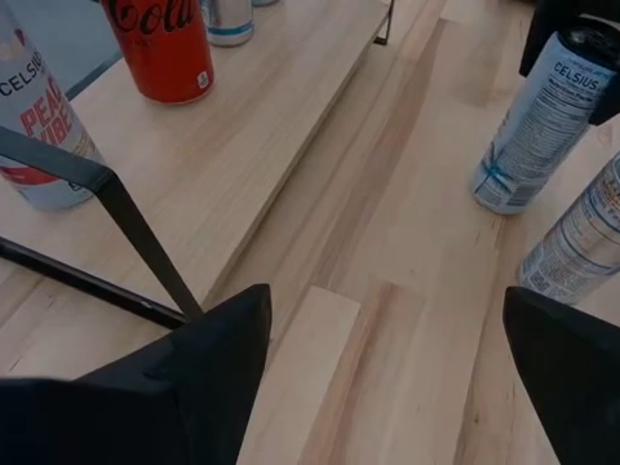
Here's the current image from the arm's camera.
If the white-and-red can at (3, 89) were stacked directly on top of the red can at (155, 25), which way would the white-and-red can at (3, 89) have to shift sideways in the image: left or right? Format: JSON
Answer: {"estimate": "right"}
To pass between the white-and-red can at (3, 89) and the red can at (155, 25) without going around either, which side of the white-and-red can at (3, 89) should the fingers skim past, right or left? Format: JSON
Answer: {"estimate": "right"}
